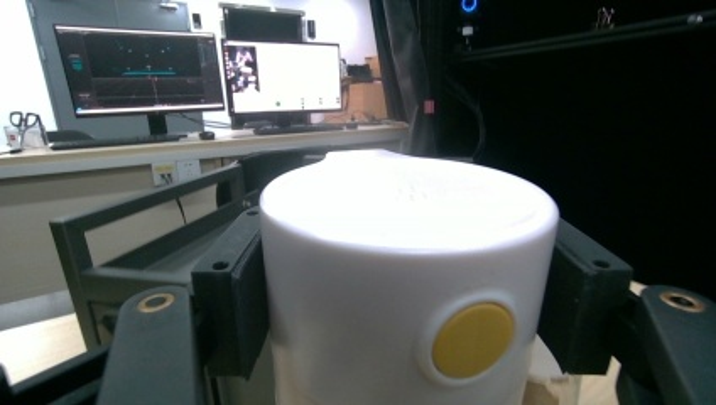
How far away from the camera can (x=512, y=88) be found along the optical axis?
1458 mm

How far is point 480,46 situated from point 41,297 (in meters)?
2.05

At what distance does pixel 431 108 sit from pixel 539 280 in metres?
1.62

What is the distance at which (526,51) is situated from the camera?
1.26 meters

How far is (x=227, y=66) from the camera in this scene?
1.75 m

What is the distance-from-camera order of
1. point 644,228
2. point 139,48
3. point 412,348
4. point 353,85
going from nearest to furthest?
1. point 412,348
2. point 644,228
3. point 139,48
4. point 353,85

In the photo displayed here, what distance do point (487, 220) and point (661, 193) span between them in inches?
55.82

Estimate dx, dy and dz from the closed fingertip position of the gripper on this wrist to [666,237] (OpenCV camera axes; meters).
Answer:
(0.966, 0.100, 1.038)

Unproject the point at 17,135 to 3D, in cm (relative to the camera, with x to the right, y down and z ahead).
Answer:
(-130.6, -25.9, 139.9)

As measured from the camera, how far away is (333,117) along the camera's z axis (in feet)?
6.90

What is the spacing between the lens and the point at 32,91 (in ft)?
9.00

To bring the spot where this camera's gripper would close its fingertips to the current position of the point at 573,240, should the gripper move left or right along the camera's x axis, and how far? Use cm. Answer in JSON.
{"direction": "right", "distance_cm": 3.7}

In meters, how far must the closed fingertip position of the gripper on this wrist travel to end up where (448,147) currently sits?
1.66

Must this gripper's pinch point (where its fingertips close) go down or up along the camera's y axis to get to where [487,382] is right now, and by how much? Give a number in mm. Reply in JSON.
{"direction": "down", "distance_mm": 25}

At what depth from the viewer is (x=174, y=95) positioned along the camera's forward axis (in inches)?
66.85

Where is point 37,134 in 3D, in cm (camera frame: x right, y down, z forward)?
(-126.9, -27.4, 144.4)

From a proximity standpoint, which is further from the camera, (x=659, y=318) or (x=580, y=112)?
(x=580, y=112)

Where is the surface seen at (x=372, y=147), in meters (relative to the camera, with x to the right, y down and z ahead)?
(0.074, -0.286, 1.892)

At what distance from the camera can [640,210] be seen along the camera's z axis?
3.914 ft

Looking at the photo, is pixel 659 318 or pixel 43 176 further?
pixel 43 176

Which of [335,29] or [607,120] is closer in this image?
[607,120]

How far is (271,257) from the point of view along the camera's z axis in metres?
0.07

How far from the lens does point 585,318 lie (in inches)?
2.80

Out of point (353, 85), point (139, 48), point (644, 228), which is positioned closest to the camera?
point (644, 228)

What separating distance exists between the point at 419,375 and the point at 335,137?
175.2 centimetres

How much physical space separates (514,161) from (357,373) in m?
1.62

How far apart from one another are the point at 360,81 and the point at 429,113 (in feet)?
3.48
